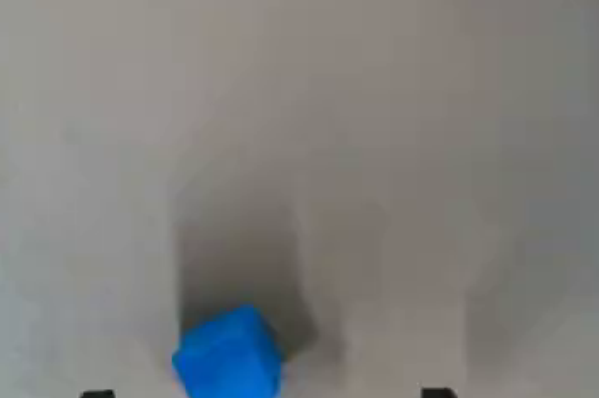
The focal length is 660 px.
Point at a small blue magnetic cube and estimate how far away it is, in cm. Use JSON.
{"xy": [227, 366], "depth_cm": 15.6}
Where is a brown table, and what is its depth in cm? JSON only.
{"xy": [579, 21], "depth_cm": 16.1}
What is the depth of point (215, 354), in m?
0.16
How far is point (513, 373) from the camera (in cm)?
17.5
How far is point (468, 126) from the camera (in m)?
0.17
